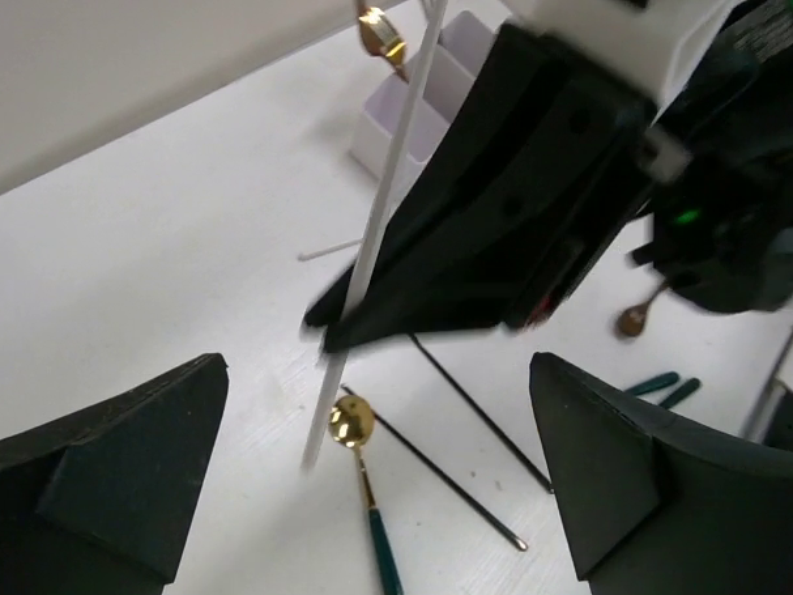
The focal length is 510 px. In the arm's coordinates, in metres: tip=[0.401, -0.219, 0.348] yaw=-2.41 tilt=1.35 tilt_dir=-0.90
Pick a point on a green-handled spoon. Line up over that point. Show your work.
Green-handled spoon: pixel (352, 417)
Spot straight below the gripper: (289, 491)
Gap right in the picture ~ 0.050 m
Gap up in the picture ~ 0.064 m
Picture right, in the arm's axes = (cos(yaw), sin(yaw)) = (cos(-2.41), sin(-2.41)) = (-0.744, -0.668)
Picture up, in the arm's axes = (-sin(yaw), cos(yaw)) = (0.668, -0.744)
Move = gap right * picture right + gap up * picture up = 0.050 * (-0.744, -0.668) + 0.064 * (0.668, -0.744) = (0.006, -0.081) m
Goal = tip + move = (0.401, -0.219) + (0.006, -0.081) = (0.407, -0.300) m
Distance to move = sqrt(0.006**2 + (-0.081)**2) = 0.081 m
Lined up before moving (within 0.02 m)? 0.081 >= 0.02, so no
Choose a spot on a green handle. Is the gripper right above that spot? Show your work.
Green handle: pixel (392, 585)
Spot straight below the gripper: (289, 491)
Gap right in the picture ~ 0.089 m
Gap up in the picture ~ -0.073 m
Picture right, in the arm's axes = (cos(yaw), sin(yaw)) = (cos(-2.41), sin(-2.41)) = (-0.744, -0.668)
Picture up, in the arm's axes = (-sin(yaw), cos(yaw)) = (0.668, -0.744)
Move = gap right * picture right + gap up * picture up = 0.089 * (-0.744, -0.668) + (-0.073) * (0.668, -0.744) = (-0.115, -0.005) m
Goal = tip + move = (0.401, -0.219) + (-0.115, -0.005) = (0.286, -0.224) m
Distance to move = sqrt((-0.115)**2 + (-0.005)**2) = 0.115 m
Lined up (within 0.02 m)? 0.115 >= 0.02, so no
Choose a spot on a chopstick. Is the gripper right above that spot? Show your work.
Chopstick: pixel (450, 483)
Spot straight below the gripper: (289, 491)
Gap right in the picture ~ 0.147 m
Gap up in the picture ~ 0.011 m
Picture right, in the arm's axes = (cos(yaw), sin(yaw)) = (cos(-2.41), sin(-2.41)) = (-0.744, -0.668)
Picture up, in the arm's axes = (-sin(yaw), cos(yaw)) = (0.668, -0.744)
Move = gap right * picture right + gap up * picture up = 0.147 * (-0.744, -0.668) + 0.011 * (0.668, -0.744) = (-0.102, -0.106) m
Goal = tip + move = (0.401, -0.219) + (-0.102, -0.106) = (0.299, -0.325) m
Distance to move = sqrt((-0.102)**2 + (-0.106)**2) = 0.147 m
Lined up (within 0.02 m)? 0.147 >= 0.02, so no
